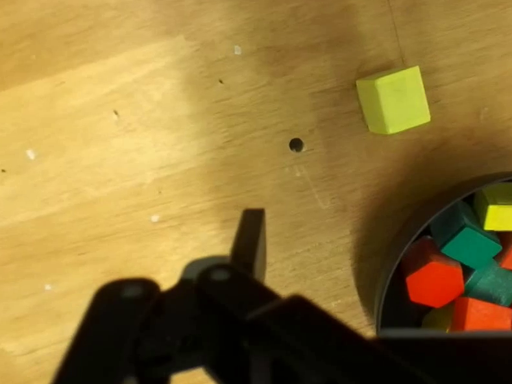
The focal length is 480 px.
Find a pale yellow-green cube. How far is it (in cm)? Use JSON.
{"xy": [398, 101], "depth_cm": 27.5}
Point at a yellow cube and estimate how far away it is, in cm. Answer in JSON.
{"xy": [509, 210], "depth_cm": 28.1}
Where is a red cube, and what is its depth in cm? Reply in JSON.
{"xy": [435, 284], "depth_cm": 29.5}
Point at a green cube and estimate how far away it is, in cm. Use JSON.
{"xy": [473, 248], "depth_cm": 29.1}
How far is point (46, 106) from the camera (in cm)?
28.3
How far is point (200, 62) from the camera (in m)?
0.286
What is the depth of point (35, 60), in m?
0.276
